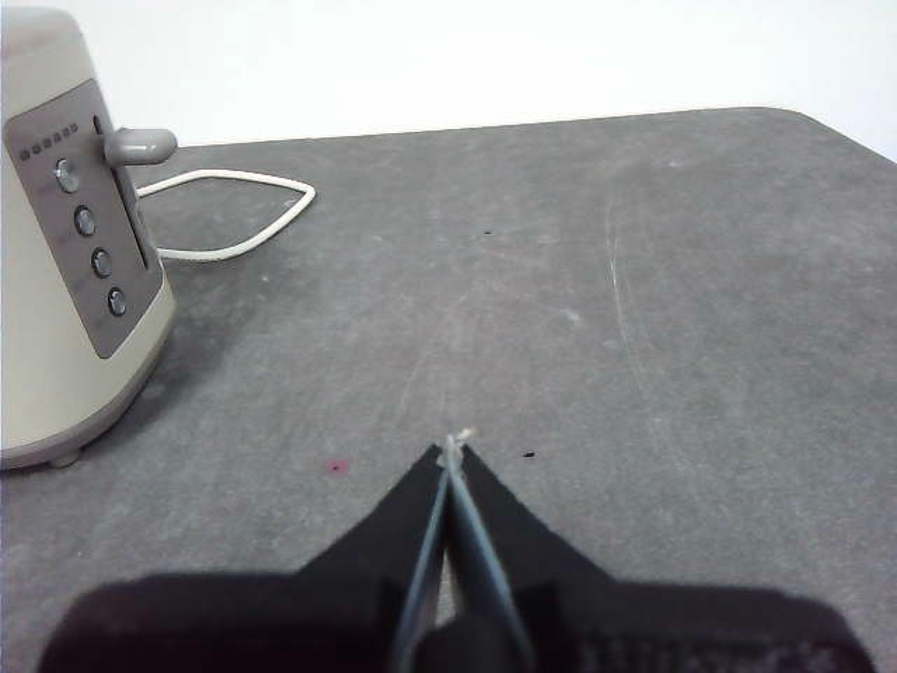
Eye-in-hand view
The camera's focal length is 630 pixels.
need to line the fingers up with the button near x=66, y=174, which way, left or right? left
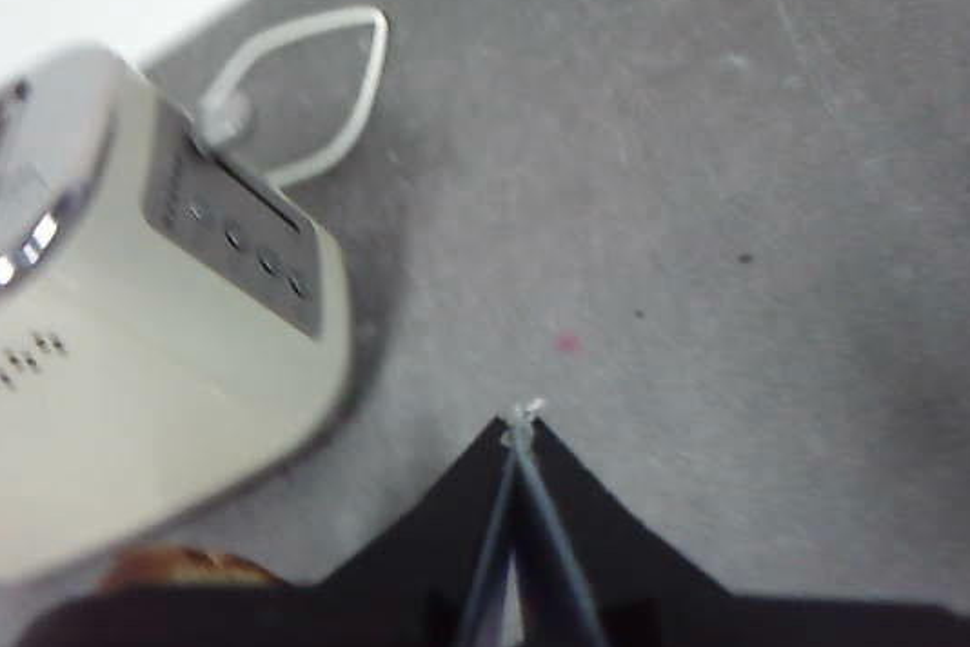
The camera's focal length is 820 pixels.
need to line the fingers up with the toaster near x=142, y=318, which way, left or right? left
